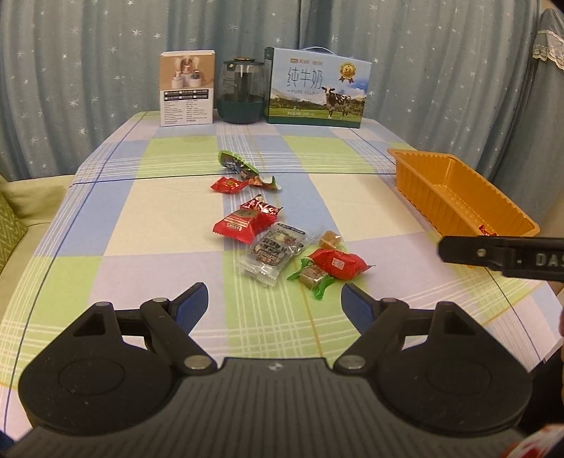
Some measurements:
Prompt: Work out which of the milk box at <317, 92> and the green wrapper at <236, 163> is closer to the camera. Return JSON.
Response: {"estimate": "green wrapper"}

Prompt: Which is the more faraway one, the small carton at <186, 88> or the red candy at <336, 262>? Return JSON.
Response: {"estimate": "small carton"}

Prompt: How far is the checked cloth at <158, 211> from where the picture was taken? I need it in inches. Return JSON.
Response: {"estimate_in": 13.2}

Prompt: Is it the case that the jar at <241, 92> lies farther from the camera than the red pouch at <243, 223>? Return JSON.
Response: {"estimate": true}

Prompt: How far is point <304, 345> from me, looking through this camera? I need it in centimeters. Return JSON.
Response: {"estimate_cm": 21.3}

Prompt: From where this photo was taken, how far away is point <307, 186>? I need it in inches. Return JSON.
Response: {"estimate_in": 16.5}

